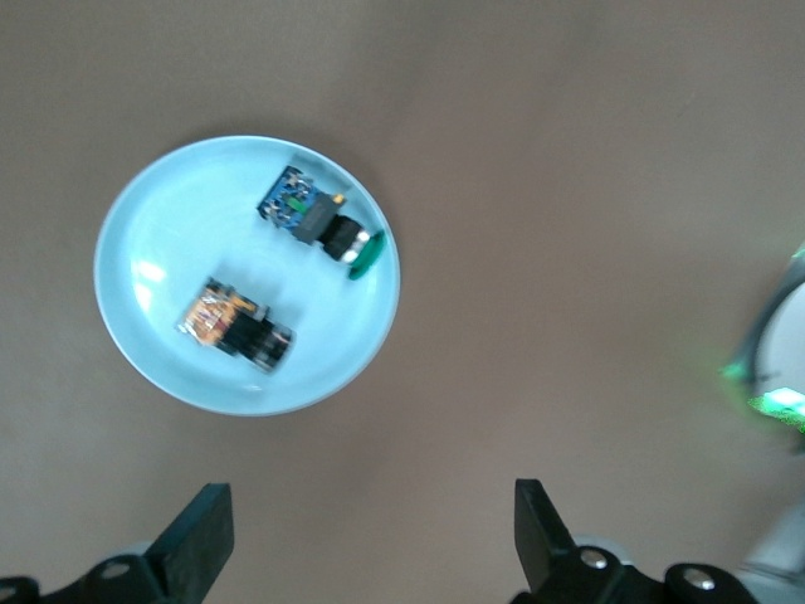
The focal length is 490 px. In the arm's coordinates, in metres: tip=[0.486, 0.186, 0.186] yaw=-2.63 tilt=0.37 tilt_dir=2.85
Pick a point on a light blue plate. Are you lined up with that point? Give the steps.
Light blue plate: at (185, 225)
Spot straight below the gripper: (318, 304)
Error right in the picture ≈ -0.078 m
Error up in the picture ≈ 0.061 m
Picture right, in the arm's axes = (cos(yaw), sin(yaw)) = (cos(-2.63), sin(-2.63)) = (-0.872, -0.490)
Picture up, in the arm's axes = (-sin(yaw), cos(yaw)) = (0.490, -0.872)
Move = error right × picture right + error up × picture up = -0.078 × (-0.872, -0.490) + 0.061 × (0.490, -0.872) = (0.098, -0.015) m
New position = tip + move = (0.486, 0.186) + (0.098, -0.015) = (0.584, 0.171) m
Length of the move = √(0.098² + (-0.015)²) = 0.099 m
Lined up (within 0.02 m)? 0.099 ≥ 0.02, so no
